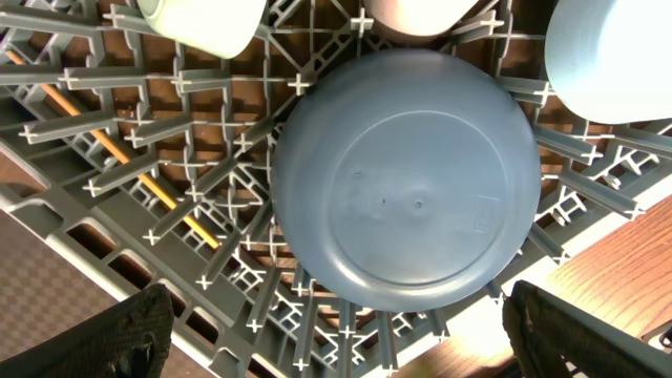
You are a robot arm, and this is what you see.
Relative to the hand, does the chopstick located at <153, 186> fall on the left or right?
left
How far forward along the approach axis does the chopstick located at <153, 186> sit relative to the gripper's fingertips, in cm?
21.5
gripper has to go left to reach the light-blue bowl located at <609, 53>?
no
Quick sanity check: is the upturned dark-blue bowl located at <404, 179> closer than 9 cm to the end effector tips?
no
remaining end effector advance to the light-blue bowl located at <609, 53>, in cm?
13.8
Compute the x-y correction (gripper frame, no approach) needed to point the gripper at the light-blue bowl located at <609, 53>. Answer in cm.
right by 15.8 / up by 6.1
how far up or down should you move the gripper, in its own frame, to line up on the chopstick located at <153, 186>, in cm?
down by 5.9
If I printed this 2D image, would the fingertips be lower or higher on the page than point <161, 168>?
lower
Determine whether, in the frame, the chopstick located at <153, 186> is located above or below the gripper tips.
above
